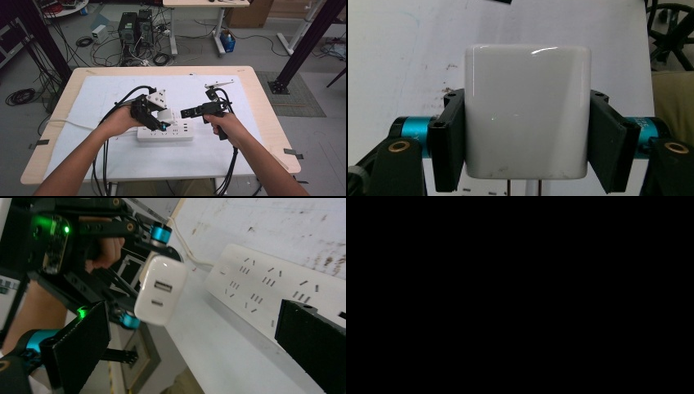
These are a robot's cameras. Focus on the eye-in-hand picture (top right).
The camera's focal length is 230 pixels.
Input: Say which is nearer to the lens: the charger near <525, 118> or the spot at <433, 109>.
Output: charger near <525, 118>
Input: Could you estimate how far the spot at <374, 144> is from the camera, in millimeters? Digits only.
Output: 256
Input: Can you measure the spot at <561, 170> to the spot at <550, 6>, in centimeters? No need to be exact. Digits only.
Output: 27
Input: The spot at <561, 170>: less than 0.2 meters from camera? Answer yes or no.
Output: Yes
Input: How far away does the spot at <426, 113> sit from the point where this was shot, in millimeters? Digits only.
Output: 267
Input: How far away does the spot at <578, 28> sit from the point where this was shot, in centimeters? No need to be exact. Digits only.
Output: 30
